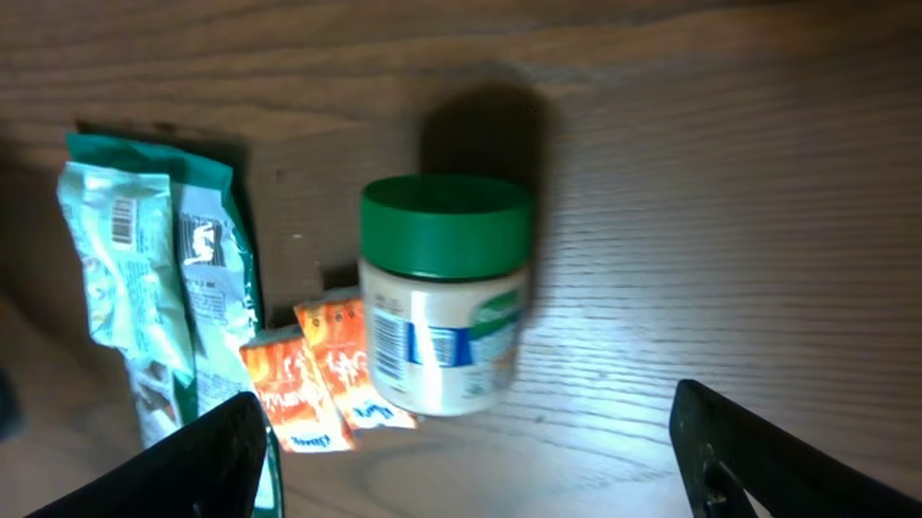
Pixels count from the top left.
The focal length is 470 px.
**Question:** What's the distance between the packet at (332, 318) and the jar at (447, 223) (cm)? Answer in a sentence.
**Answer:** From the packet at (332, 318) to the jar at (447, 223) it is 10.1 cm.

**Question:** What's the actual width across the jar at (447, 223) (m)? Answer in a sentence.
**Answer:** From the image, the width of the jar at (447, 223) is estimated at 0.061 m.

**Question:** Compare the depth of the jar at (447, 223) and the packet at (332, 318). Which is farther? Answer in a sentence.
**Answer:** Depth comparison of the jar at (447, 223) and the packet at (332, 318): the farther is the packet.

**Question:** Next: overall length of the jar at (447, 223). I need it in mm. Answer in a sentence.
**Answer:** The longest measurement of the jar at (447, 223) is around 93 mm.

